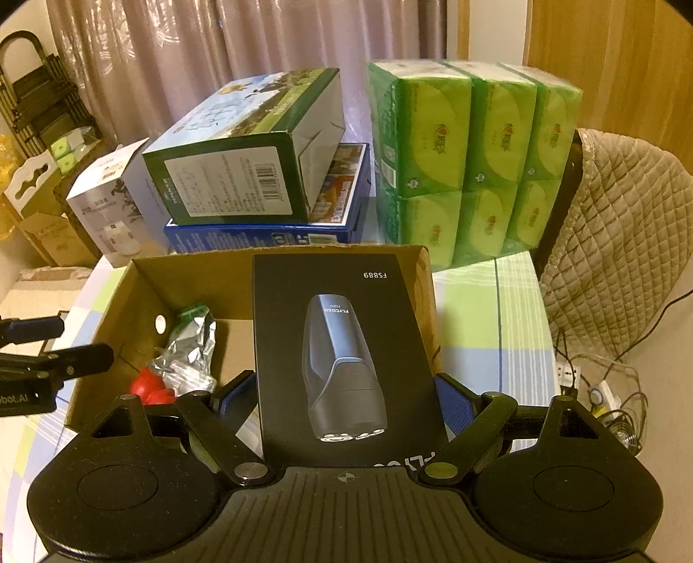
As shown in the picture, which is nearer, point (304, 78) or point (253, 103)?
point (253, 103)

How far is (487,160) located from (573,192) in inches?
8.12

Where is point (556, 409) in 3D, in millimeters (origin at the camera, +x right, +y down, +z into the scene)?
(58, 30, 73)

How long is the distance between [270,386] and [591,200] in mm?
536

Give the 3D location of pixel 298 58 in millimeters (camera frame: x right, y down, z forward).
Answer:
(-190, -950, 1004)

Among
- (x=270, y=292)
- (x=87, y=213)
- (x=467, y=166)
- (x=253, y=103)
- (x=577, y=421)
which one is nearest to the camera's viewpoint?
(x=577, y=421)

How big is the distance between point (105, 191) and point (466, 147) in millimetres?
501

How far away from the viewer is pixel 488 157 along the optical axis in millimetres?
305

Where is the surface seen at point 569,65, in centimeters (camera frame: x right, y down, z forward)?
(31.4, -33.1, 28.2)

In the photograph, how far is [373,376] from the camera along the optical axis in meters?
0.12

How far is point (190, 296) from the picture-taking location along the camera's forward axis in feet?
1.22

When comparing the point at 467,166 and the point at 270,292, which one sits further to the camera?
the point at 467,166

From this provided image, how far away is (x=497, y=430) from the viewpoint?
0.233ft

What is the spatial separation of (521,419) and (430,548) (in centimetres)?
5.6

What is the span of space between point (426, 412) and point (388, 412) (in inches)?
0.62

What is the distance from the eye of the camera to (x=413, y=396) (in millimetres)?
119

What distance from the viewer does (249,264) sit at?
0.32 meters

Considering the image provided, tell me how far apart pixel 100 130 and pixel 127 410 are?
2.01 m

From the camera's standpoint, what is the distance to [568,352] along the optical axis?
64.6 cm

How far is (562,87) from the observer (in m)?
0.24

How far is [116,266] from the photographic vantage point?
50.0 centimetres

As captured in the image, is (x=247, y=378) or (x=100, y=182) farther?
(x=100, y=182)

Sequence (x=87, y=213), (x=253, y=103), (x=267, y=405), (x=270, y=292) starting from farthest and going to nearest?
1. (x=87, y=213)
2. (x=253, y=103)
3. (x=270, y=292)
4. (x=267, y=405)
